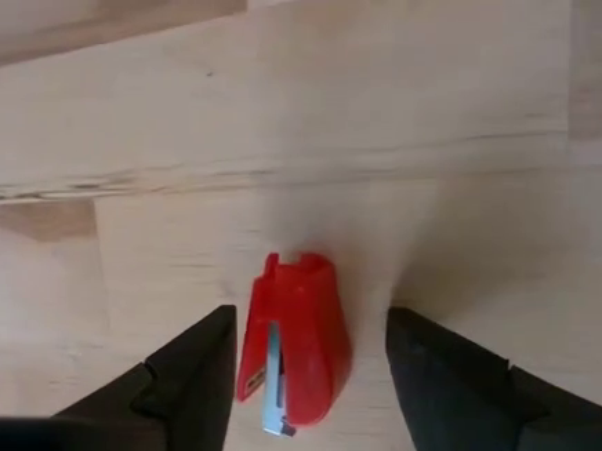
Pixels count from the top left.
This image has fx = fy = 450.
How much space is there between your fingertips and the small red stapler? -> 1.3cm
